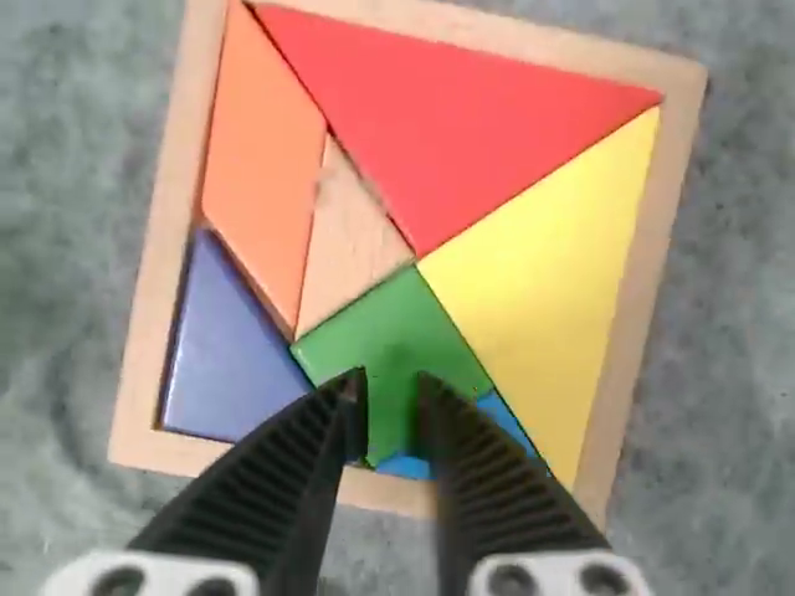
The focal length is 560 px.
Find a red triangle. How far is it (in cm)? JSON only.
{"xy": [460, 138], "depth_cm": 13.8}
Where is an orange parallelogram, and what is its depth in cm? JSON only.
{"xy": [255, 174], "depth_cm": 13.9}
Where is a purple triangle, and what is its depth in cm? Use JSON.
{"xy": [230, 360], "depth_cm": 14.0}
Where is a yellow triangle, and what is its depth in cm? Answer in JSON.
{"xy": [559, 312], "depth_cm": 14.0}
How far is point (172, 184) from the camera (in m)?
0.138
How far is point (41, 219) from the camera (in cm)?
14.3
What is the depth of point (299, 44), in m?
0.137
